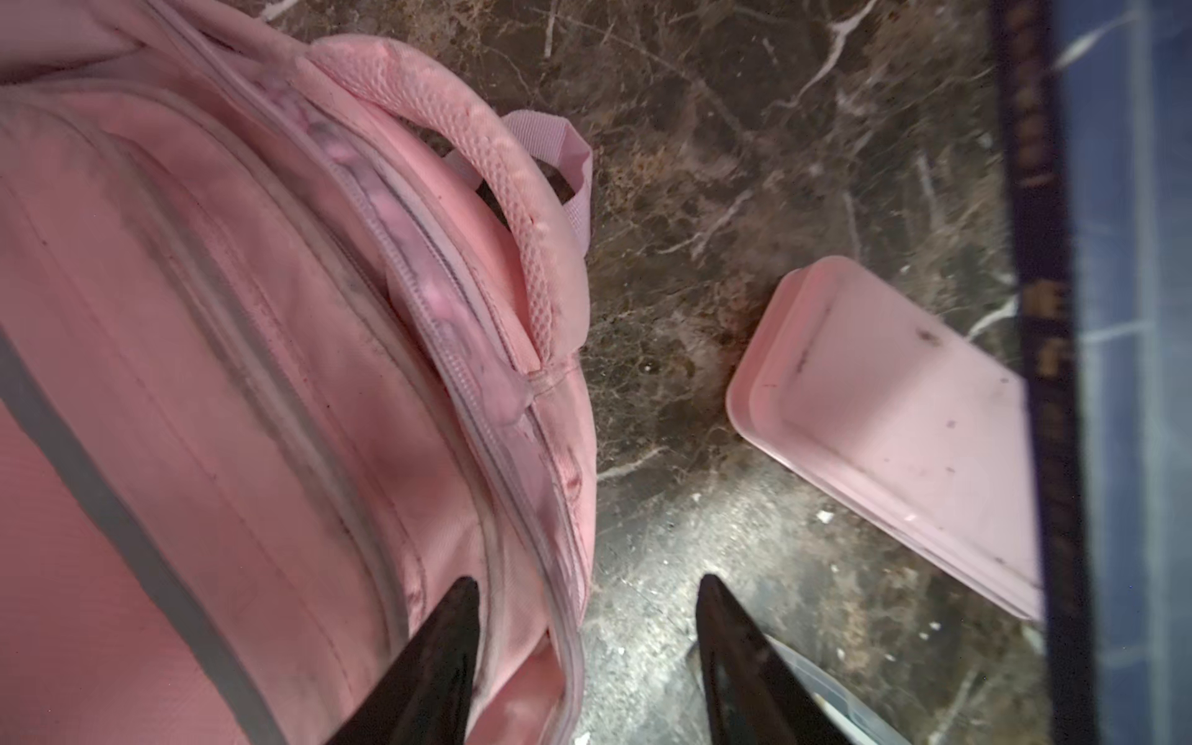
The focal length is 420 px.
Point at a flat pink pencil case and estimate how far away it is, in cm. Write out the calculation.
Position in the image: (904, 438)
Opposite edges: (864, 518), (977, 347)
Apparent size = √((977 − 864)² + (518 − 347)²) = 205 px
Real size ≈ 9.1 cm
Distance from the camera = focal length × real size ÷ apparent size = 420 × 9.1 ÷ 205 = 18.6 cm
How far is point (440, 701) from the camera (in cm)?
7.2
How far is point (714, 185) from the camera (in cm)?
21.6
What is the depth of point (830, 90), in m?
0.231
